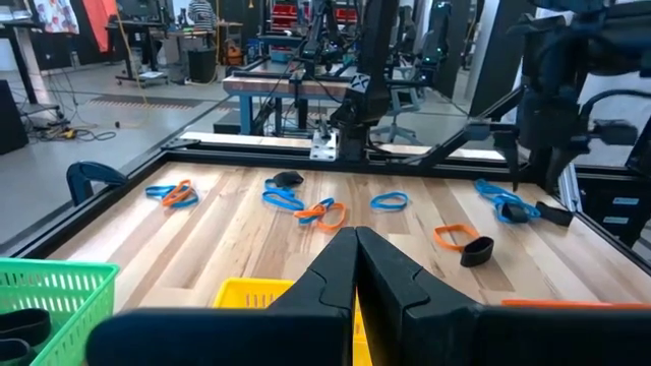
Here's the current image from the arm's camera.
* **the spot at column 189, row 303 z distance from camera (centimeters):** 33
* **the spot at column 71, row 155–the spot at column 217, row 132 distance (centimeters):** 175
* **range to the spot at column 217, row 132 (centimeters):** 213
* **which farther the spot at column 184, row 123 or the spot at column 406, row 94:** spot at column 184, row 123
